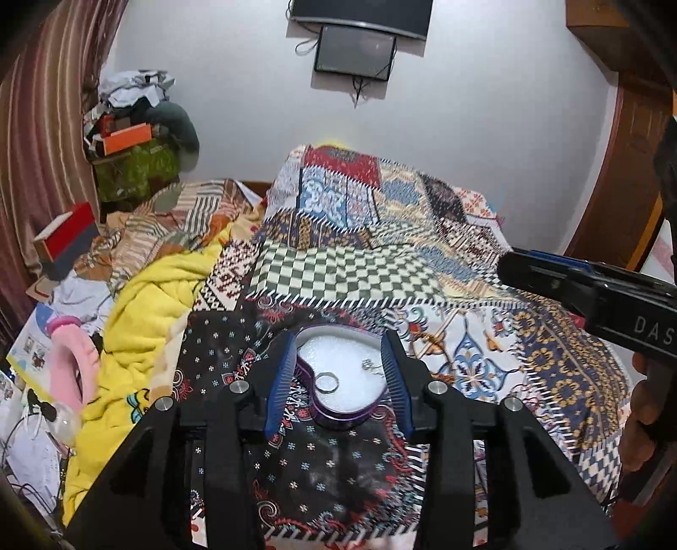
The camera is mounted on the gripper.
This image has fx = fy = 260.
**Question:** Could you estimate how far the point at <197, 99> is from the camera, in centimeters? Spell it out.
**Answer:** One hundred fourteen centimetres

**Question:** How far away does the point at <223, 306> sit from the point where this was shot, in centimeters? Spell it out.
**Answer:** Twenty-nine centimetres

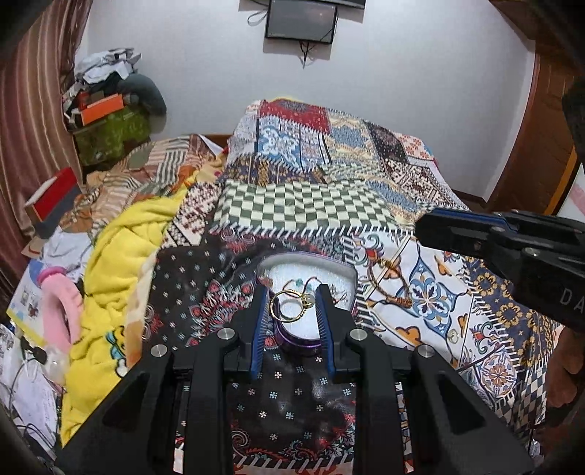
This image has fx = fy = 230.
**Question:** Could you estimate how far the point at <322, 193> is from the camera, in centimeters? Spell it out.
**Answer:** Thirty-five centimetres

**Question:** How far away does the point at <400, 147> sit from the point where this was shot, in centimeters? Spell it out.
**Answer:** Seventy-one centimetres

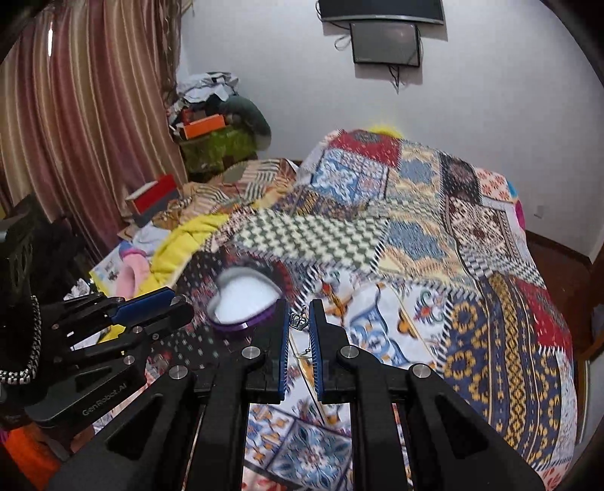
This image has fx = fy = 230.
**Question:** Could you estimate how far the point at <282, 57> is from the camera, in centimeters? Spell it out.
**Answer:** One hundred twenty centimetres

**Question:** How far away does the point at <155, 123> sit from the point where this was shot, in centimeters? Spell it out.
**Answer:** One hundred thirty-seven centimetres

